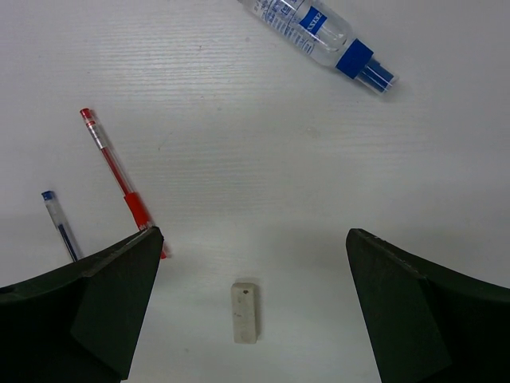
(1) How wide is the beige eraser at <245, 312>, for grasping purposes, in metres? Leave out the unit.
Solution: 0.021
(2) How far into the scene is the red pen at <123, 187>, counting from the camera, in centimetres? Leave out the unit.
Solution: 27.8
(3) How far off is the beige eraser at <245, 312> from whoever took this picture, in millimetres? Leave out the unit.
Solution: 273
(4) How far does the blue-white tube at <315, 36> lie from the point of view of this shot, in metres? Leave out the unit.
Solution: 0.209
